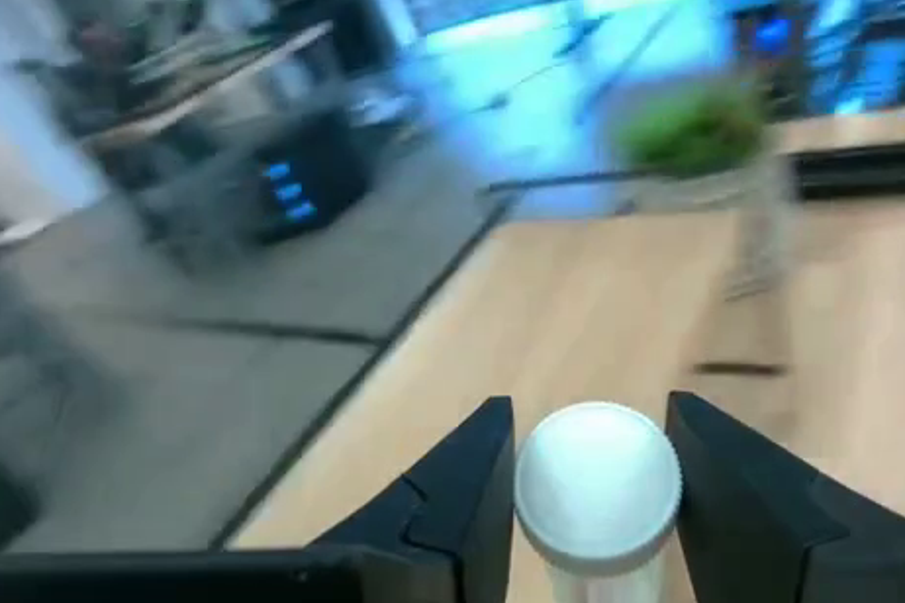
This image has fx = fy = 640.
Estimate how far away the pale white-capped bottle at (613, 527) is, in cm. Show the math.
Actual size ~ 2.2 cm
Endpoints: (516, 507), (669, 539)
Size in pixels = sqrt((669 - 516)**2 + (539 - 507)**2) = 156 px
Distance from the camera = focal length * actual size / size in pixels = 640 * 2.2 / 156 = 9.0 cm
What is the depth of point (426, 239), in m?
2.680
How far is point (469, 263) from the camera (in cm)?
46.1
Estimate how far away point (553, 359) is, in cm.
34.8
